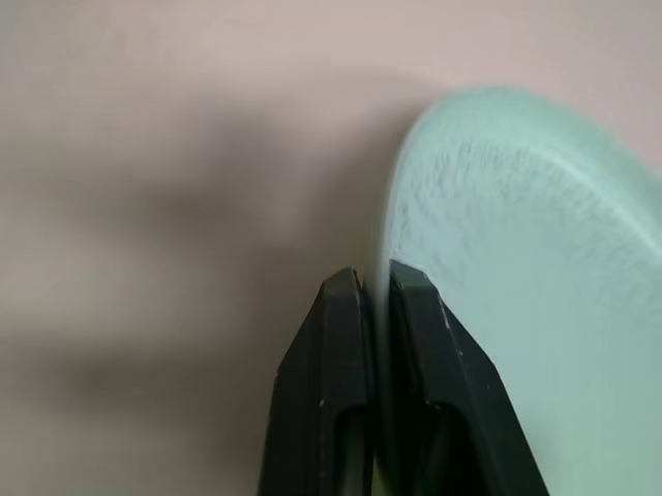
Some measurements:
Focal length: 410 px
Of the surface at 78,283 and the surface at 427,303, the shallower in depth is the surface at 427,303.
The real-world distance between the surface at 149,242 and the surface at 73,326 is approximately 2.7 centimeters.
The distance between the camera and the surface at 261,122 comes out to 13.8 centimeters.
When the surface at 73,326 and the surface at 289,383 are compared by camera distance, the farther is the surface at 73,326.
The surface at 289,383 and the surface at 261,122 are 10.0 centimeters apart.
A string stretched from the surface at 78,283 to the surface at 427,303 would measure 8.4 centimeters.
